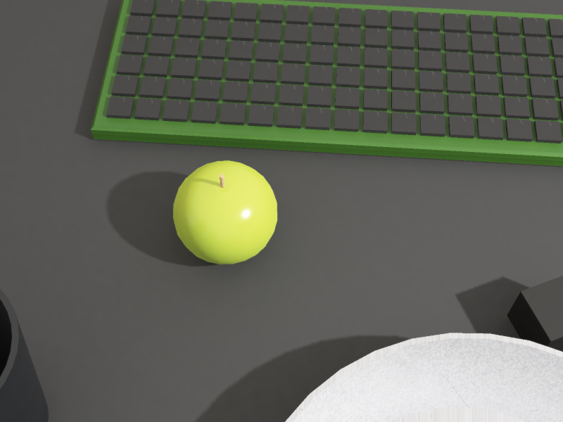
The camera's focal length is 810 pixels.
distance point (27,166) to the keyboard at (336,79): 22 centimetres.
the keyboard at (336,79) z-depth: 56 centimetres.
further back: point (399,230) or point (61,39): Point (61,39).
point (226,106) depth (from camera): 54 centimetres.
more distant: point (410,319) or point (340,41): Point (340,41).
